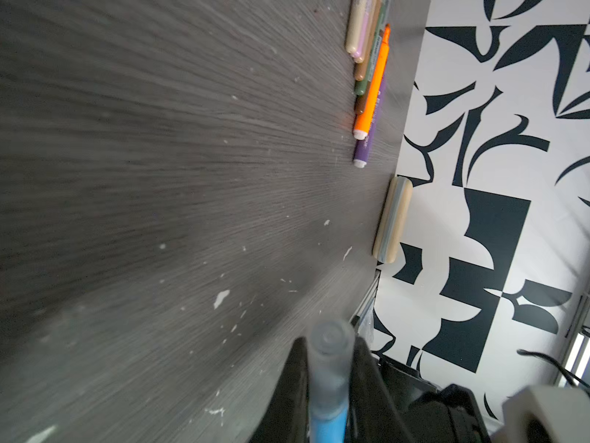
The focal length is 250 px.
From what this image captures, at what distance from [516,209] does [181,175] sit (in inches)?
26.21

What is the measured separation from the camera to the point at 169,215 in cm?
10.7

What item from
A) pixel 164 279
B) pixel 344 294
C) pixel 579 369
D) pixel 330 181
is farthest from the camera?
pixel 579 369

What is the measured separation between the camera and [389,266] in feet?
2.182

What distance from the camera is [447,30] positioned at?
51.1 centimetres

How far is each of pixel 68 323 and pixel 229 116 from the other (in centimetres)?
9.1

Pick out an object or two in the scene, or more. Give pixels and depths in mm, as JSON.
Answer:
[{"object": "beige block", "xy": [391, 219], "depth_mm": 493}]

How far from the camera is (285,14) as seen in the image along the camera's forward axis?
13.3cm

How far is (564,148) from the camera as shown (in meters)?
0.435

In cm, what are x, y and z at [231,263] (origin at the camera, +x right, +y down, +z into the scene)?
(-3.4, 2.1, 14.6)

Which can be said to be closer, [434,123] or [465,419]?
[465,419]

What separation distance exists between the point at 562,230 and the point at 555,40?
1.200 ft

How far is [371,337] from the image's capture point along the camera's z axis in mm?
696

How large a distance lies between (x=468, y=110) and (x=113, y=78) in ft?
2.158

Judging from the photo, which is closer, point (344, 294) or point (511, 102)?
point (344, 294)

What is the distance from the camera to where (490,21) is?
46.8 centimetres

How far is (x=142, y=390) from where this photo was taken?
0.388 ft

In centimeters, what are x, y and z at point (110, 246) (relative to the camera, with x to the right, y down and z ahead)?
(-6.1, 0.8, 9.3)
